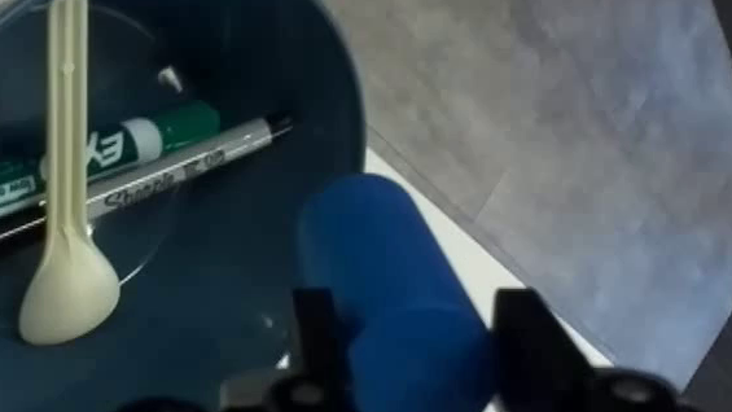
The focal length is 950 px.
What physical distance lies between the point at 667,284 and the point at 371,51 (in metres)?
1.565

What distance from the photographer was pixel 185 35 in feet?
0.987

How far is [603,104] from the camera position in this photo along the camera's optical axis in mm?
2206

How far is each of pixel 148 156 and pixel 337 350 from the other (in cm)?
17.3

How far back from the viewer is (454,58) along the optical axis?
1.764 m

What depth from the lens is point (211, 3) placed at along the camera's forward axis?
10.99 inches

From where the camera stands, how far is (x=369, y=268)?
16.6cm

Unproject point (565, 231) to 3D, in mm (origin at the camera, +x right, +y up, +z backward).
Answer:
(458, -61, -2299)

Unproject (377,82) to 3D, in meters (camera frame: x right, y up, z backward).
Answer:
(0.016, 0.211, -1.644)

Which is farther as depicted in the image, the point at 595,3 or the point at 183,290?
the point at 595,3

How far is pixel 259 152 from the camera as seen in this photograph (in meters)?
0.328

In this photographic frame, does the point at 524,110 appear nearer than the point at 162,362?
No

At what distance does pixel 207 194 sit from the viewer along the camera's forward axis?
13.44 inches

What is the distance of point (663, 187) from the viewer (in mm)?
2580

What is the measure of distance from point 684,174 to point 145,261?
8.127 feet

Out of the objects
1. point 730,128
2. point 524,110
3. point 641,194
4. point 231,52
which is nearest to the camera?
point 231,52

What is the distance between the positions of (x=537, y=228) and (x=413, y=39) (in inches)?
27.23

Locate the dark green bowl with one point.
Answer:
[189, 393]

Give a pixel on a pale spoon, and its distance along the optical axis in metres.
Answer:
[71, 283], 0.291 metres
